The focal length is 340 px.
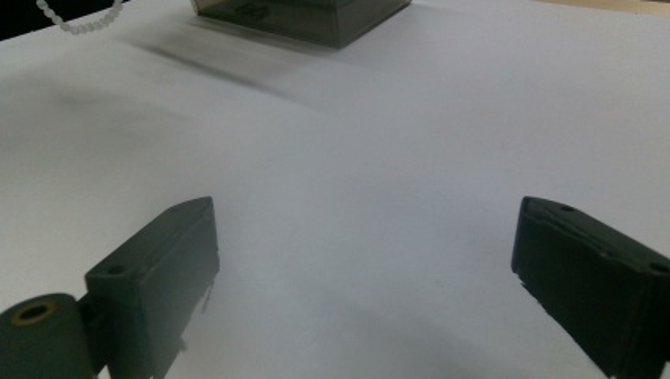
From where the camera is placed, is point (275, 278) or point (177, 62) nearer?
point (275, 278)

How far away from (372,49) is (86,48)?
1.094 ft

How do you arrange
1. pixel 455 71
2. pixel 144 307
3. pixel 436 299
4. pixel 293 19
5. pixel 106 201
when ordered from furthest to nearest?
pixel 293 19
pixel 455 71
pixel 106 201
pixel 436 299
pixel 144 307

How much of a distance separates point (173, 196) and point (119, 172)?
0.174ft

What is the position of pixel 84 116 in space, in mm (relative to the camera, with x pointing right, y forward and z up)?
(-207, 282, 60)

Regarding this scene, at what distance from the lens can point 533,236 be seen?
8.4 cm

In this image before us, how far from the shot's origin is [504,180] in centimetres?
18.2

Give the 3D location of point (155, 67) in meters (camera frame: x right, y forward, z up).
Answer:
(-0.175, 0.335, 0.120)

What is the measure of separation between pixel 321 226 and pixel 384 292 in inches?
1.85

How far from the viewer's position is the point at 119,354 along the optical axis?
0.201ft

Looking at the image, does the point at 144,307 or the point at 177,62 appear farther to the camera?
the point at 177,62

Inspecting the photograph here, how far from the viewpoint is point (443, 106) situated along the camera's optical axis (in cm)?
23.5

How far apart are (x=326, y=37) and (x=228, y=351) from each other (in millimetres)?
275

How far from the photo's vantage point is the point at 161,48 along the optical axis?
36.8cm

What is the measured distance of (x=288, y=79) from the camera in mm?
286

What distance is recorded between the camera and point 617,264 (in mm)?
62

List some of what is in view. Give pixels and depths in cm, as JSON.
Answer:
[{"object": "box", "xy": [302, 18], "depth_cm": 32.0}]

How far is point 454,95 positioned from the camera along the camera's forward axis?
24.3 cm
